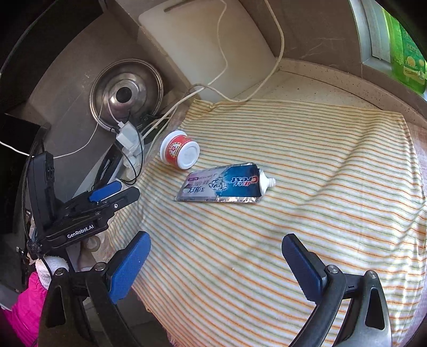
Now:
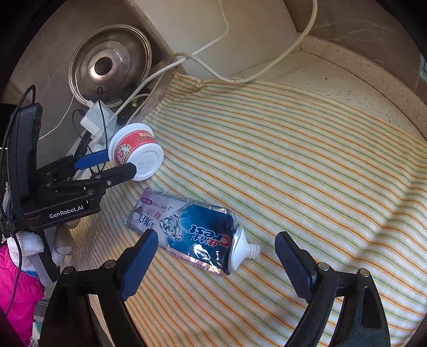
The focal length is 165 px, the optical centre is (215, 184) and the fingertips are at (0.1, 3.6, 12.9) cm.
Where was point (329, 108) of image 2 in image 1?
[301, 107]
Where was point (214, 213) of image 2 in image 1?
[245, 167]
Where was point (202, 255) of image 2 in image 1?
[241, 193]
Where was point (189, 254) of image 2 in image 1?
[234, 195]
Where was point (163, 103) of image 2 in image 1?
[186, 122]
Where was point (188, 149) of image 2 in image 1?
[214, 146]
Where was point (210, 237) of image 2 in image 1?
[245, 181]
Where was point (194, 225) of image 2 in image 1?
[234, 177]
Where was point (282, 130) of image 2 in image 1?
[273, 125]
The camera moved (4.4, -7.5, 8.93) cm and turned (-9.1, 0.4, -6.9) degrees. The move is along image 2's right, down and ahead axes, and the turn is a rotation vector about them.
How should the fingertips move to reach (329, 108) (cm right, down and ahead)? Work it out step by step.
Same point in image 1: (301, 107)
Lens distortion: too large to triangulate
Depth by eye ~ 14.2 cm
Right of the camera ~ 13.3 cm
Down from the camera ~ -8.9 cm
From the fingertips = (right, down, depth) - fingertips = (13.3, -8.9, 14.2) - (0.1, 3.6, 12.9) = (13.2, -12.5, 1.3) cm
Would closing now pinch that exact spot? no
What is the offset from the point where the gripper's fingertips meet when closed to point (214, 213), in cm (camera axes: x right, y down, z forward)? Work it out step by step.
Same point in image 1: (245, 167)
Lens distortion: small
Corrected for the turn = (245, 167) rotated by (9.1, -0.4, 6.9) degrees = (248, 144)
Parallax in y = 144 - 213 = -69 px
Pixels from centre = 144 - 184 = -40 px
Depth = (focal length * move down - pixels from centre * move ahead) / parallax = (165 * (-7.5) - (-40) * 8.93) / (-69) = (-1237.5 - (-357.2)) / (-69) = -880.3 / (-69) = 12.8 cm
Right of the camera = (x - centre x) * depth / focal length = (214 - 215) * 12.8 / 165 = -0.1 cm
Down from the camera = (y - centre y) * depth / focal length = (213 - 184) * 12.8 / 165 = 2.2 cm
From the fingertips = (right, down, depth) - fingertips = (-0.1, 2.2, 12.8) - (0.1, 3.6, 12.9) = (-0.2, -1.4, -0.1) cm
Would closing now pinch that exact spot? maybe
